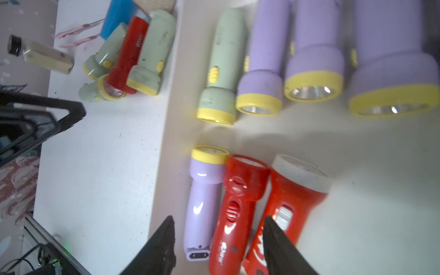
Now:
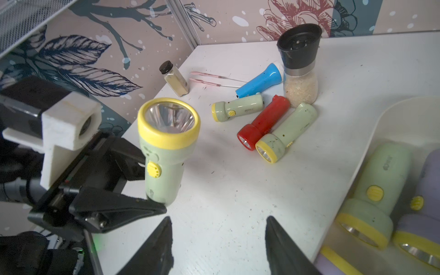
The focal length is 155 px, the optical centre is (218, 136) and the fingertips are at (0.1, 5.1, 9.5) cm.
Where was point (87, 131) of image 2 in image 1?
out of view
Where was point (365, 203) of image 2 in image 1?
[208, 89]
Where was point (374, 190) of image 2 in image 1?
[212, 71]
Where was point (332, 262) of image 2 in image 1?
[194, 158]
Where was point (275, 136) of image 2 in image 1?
[136, 65]
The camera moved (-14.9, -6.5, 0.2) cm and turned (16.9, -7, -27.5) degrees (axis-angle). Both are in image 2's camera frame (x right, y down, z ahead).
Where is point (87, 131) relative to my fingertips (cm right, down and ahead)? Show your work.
In image 1: out of view, so can't triangulate
Depth ≈ 12.2 cm
Right of the camera = (x − centre x) × depth / focal length = (87 − 218) × 12.2 / 155 = -10.3 cm
Down from the camera = (y − centre y) × depth / focal length = (131 − 136) × 12.2 / 155 = -0.4 cm
Offset = (right, down, depth) − fingertips = (-10.3, -0.4, 12.2) − (0.1, 5.1, 9.5) = (-10.4, -5.5, 2.7) cm
Between the fingers? no
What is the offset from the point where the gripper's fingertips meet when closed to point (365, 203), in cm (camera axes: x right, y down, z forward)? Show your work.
In image 1: (208, 89)
Lens distortion: small
With the camera's turn undone = (208, 89) rotated by (-16.9, 7, 27.5) degrees = (238, 139)
Parallax in x = 238 − 365 = -127 px
Pixels from centre = 238 − 218 = 20 px
Depth = (focal length × move right − pixels from centre × move ahead) / parallax = (155 × (-14.9) − 20 × 0.2) / (-127) = (-2309.5 − 4) / (-127) = -2313.5 / (-127) = 18.2 cm
Right of the camera ≈ 17.4 cm
Down from the camera ≈ 7.5 cm
Offset = (right, down, depth) − fingertips = (17.4, 7.5, 18.2) − (0.1, 5.1, 9.5) = (17.3, 2.4, 8.7) cm
Between the fingers? no
